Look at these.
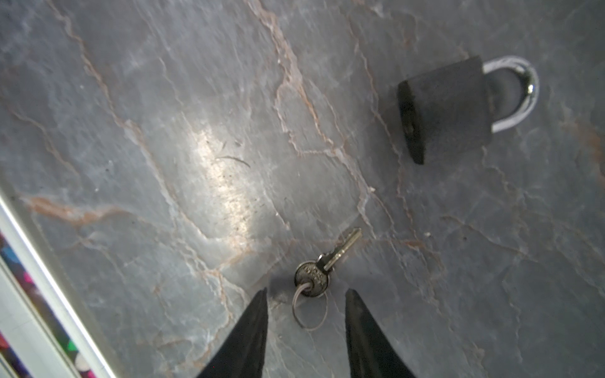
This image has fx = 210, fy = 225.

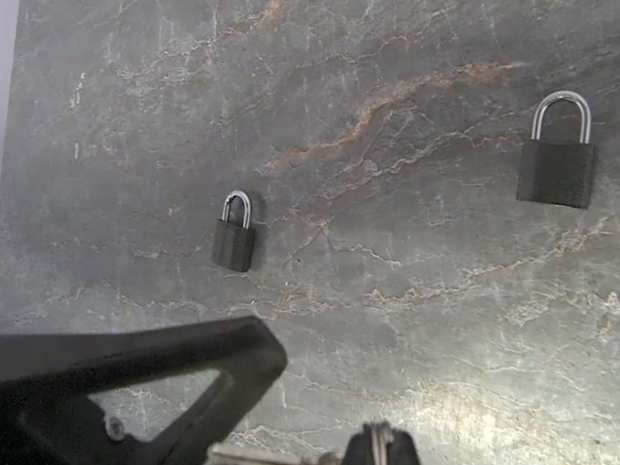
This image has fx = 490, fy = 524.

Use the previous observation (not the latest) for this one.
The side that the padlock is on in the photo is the right.
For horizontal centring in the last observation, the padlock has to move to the left.
